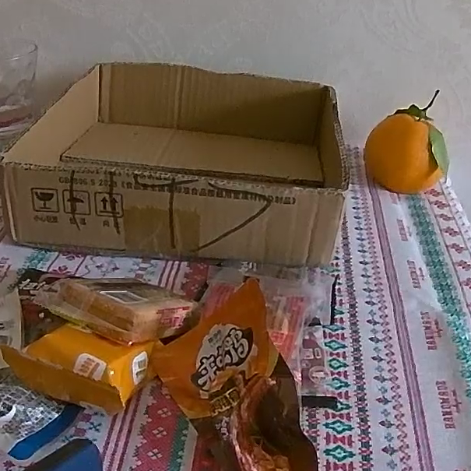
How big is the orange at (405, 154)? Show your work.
Actual size ≈ 8.7 cm
Edges: (399, 109), (411, 194)
Size in the image = √((411 - 399)² + (194 - 109)²) = 86 px
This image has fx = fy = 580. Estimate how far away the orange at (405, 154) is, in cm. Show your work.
Distance = focal length × actual size / size in the image = 580 × 8.7 / 86 = 58.7 cm
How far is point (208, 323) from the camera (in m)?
0.321
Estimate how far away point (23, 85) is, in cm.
53.3
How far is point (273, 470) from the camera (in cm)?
27.1
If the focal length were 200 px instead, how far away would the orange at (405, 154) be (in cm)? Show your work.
Distance = focal length × actual size / size in the image = 200 × 8.7 / 86 = 20.2 cm
